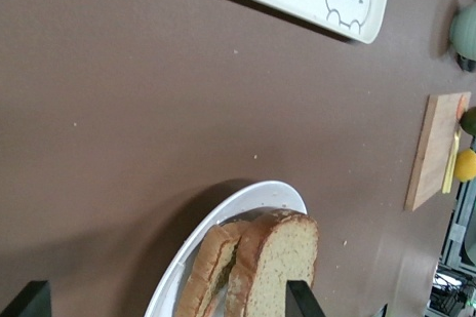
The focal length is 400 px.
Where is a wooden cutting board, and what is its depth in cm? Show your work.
Location: (440, 121)
Opposite edges: (425, 200), (450, 94)
Apparent size = sqrt((450 - 425)**2 + (200 - 94)**2) = 109 px
Physical size ~ 22.9 cm
Distance = focal length * physical size / apparent size = 400 * 22.9 / 109 = 84.0 cm
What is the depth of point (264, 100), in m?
0.338
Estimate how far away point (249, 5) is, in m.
0.296
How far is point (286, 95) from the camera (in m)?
0.364
